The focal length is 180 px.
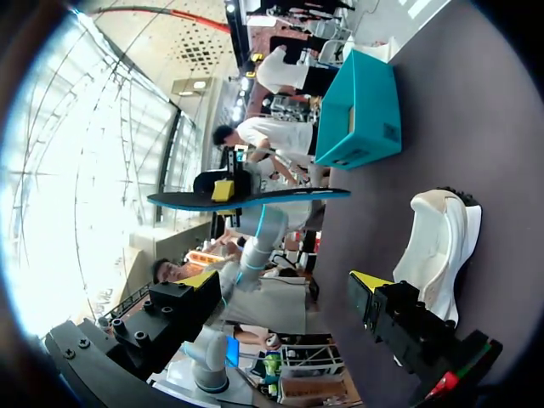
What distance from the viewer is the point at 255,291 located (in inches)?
36.01

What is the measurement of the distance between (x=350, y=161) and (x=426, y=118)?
30.9cm

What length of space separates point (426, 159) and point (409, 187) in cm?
7.8

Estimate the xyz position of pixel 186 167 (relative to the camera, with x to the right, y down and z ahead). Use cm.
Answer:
(-381.3, -160.8, 610.2)

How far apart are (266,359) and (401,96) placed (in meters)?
2.36

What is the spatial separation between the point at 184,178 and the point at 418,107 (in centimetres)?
727.1

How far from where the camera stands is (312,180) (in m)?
2.37

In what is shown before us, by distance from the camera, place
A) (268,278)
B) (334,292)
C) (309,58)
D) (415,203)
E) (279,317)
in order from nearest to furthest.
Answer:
(415,203) < (334,292) < (279,317) < (268,278) < (309,58)

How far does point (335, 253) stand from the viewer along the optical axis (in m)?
0.71

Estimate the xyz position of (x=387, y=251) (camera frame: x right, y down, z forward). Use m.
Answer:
(0.252, 0.103, 0.380)

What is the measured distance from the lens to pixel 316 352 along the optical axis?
1665 millimetres

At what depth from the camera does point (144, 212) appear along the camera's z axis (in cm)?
459.5

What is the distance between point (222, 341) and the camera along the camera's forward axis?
377 mm

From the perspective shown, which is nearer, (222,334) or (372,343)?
(372,343)

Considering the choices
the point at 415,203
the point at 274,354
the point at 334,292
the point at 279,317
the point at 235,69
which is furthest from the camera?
the point at 235,69

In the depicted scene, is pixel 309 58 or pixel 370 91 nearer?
pixel 370 91

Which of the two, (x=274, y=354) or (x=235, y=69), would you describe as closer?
(x=274, y=354)

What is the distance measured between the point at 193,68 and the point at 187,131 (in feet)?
8.19

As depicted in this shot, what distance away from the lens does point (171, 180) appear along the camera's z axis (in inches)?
220.10

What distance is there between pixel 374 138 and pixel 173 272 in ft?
3.62

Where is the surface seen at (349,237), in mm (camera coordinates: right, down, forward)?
(233, 102, 605)

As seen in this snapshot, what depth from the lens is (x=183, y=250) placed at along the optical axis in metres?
5.59

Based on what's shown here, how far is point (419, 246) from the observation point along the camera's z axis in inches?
8.22
